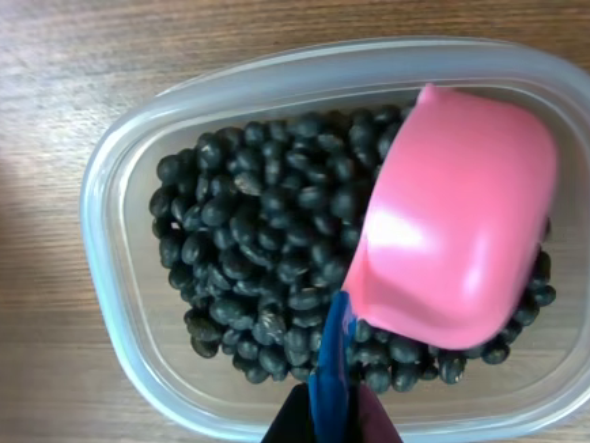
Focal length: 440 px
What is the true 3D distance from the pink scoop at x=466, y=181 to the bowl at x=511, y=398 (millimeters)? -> 75 millimeters
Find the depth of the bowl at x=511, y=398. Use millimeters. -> 139 millimeters
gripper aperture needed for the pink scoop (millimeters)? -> 44 millimeters
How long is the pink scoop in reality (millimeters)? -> 66 millimeters
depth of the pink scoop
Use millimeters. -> 109 millimeters
